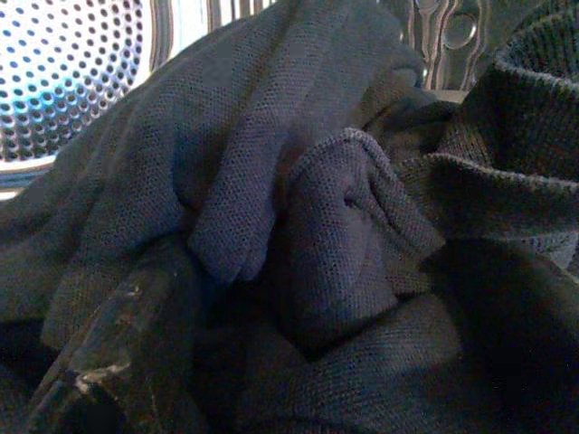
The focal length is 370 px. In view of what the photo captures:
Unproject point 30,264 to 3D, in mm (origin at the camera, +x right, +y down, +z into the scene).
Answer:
(-70, 13, 97)

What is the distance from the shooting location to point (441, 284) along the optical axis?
0.089m

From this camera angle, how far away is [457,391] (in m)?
0.072

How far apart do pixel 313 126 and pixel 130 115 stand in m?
0.044

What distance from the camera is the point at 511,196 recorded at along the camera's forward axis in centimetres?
7.8

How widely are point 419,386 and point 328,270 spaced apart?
27 millimetres

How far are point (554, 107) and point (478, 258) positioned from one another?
3.7 centimetres

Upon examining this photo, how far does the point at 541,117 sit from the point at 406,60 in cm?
4.4

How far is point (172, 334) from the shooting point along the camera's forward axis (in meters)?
0.068

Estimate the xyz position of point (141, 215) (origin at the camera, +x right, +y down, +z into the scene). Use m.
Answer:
(-0.034, 0.000, 0.083)

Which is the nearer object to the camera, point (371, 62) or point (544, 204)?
point (544, 204)

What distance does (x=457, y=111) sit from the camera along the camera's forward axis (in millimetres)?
105

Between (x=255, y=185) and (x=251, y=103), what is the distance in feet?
0.064

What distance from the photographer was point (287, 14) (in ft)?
0.310

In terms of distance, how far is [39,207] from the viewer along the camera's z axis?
0.101 meters

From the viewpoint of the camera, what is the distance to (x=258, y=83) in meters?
0.086

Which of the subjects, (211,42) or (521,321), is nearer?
(521,321)

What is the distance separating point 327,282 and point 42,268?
77mm

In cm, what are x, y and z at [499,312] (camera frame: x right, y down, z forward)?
(4.4, 2.0, 7.7)

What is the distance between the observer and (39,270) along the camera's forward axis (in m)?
0.097
